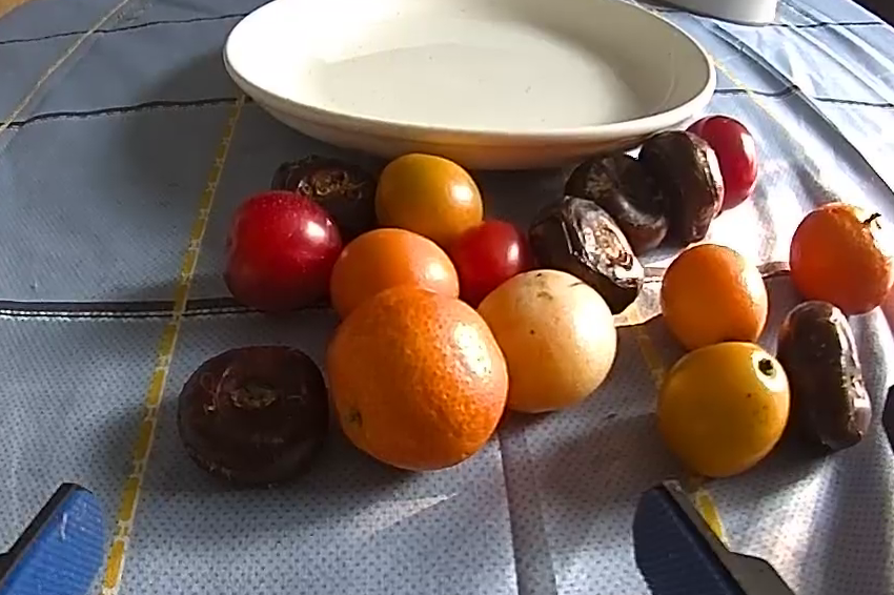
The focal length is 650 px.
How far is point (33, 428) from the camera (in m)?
0.18
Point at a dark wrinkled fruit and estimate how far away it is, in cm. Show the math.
Position in the image: (257, 408)
Edges: (252, 346), (252, 485)
Apparent size = 485 - 346 = 139 px
Real size ≈ 3.8 cm
Distance from the camera = focal length · real size / apparent size = 650 · 3.8 / 139 = 17.8 cm
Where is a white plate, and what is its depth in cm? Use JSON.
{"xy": [484, 72], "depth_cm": 33.9}
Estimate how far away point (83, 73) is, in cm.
39.6
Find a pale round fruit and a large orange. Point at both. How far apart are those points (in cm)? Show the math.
Pale round fruit: pixel (554, 327), depth ≈ 16.7 cm
Large orange: pixel (414, 370), depth ≈ 14.5 cm
Offset across the image ≈ 4.0 cm
Depth offset = 16.7 - 14.5 = 2.2 cm
Distance = √(offset across the image² + depth offset²) = √(4.0² + 2.2²) = 4.6 cm
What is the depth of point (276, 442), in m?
0.16
